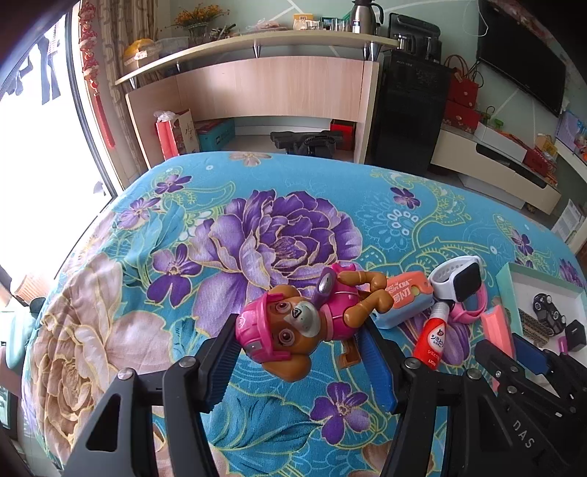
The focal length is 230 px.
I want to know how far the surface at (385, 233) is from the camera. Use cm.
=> 24.7 centimeters.
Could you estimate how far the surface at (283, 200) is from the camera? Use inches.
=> It's about 11.1 inches away.
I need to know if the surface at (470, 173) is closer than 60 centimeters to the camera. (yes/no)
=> No.
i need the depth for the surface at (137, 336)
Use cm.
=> It's about 16.5 centimeters away.
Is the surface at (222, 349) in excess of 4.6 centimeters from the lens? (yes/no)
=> Yes.
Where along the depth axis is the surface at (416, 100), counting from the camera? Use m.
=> About 0.783 meters.
